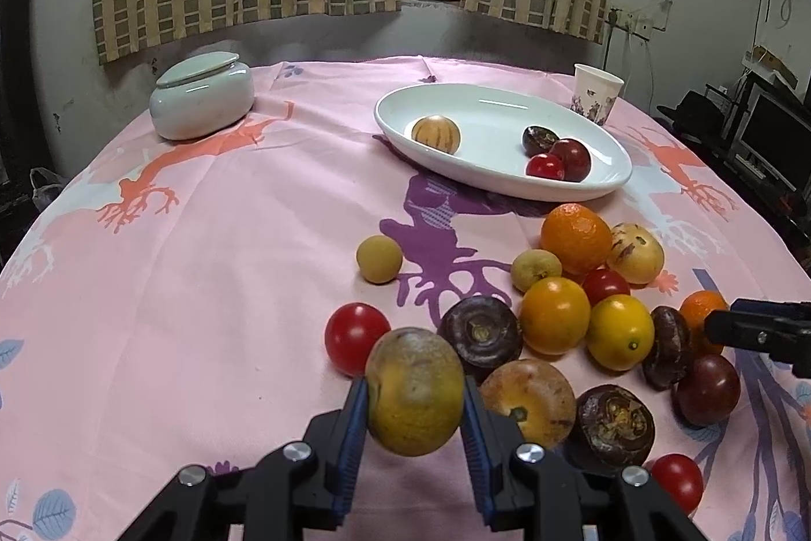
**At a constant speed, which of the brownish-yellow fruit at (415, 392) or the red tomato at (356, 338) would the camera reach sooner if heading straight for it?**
the brownish-yellow fruit

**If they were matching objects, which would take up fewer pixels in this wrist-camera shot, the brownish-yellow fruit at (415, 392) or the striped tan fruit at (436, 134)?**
the striped tan fruit

